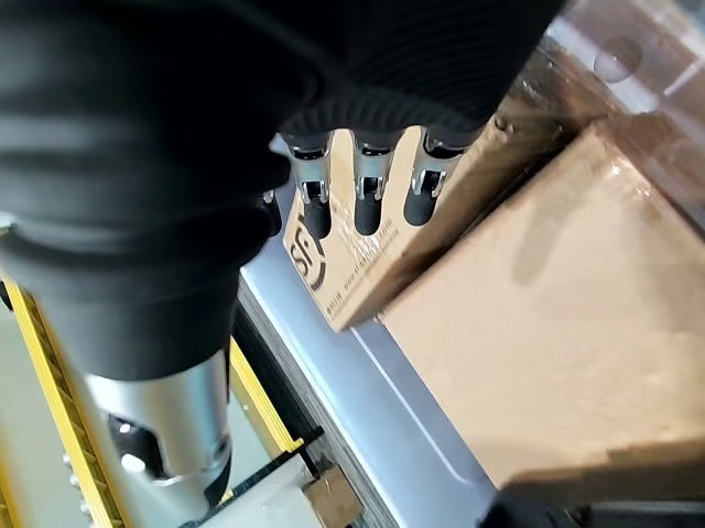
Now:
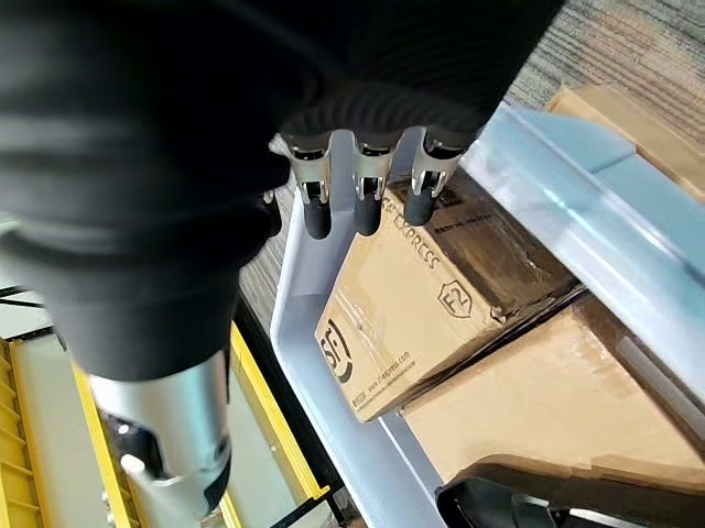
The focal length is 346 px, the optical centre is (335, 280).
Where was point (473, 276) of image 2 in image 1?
hidden
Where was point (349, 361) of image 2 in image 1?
[322, 260]
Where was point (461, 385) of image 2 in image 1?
[448, 265]
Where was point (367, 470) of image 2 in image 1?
[343, 383]
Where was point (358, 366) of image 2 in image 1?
[332, 263]
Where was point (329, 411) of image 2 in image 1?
[301, 326]
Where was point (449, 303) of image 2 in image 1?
hidden
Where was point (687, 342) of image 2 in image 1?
out of view
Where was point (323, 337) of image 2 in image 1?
[292, 241]
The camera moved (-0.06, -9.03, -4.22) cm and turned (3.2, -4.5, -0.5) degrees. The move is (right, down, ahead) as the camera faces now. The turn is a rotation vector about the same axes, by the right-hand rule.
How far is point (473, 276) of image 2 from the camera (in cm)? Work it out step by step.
Same point in image 1: hidden, so can't triangulate
Estimated depth: about 23.0 cm
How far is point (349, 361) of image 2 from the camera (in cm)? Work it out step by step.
Same point in image 1: (322, 260)
Lens distortion: small
With the camera's turn undone = (322, 260) rotated by (-3.2, 4.5, 0.5) degrees = (349, 279)
Shift in y = 279 - 361 = -82 px
Pixels from centre = 279 - 280 = -1 px
Depth = (focal length * move down - pixels from centre * move ahead) / shift = (346 * (-9.03) - (-1) * (-4.22)) / (-82) = (-3124.38 - 4.22) / (-82) = -3128.6 / (-82) = 38.2 cm
